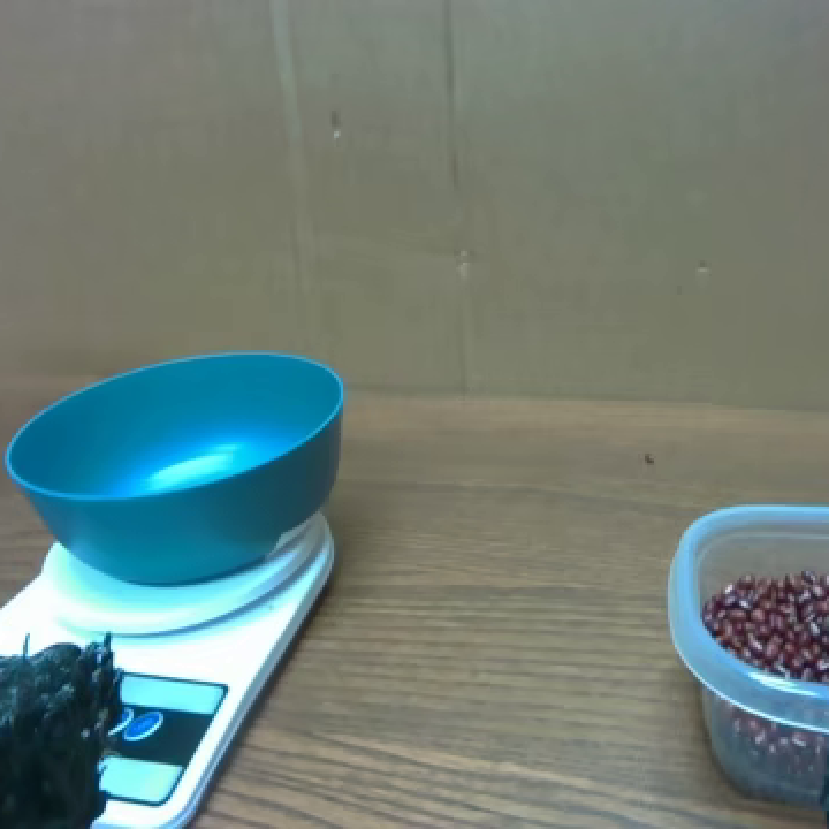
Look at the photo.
For the fingertips to be even with the white scale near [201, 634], the arm must advance 20.2 cm.
The Euclidean distance from the gripper fingertips to the blue bowl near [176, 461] is 40.2 cm.
Seen from the wrist camera, the white scale is offset from the fingertips by 13.4 cm left.
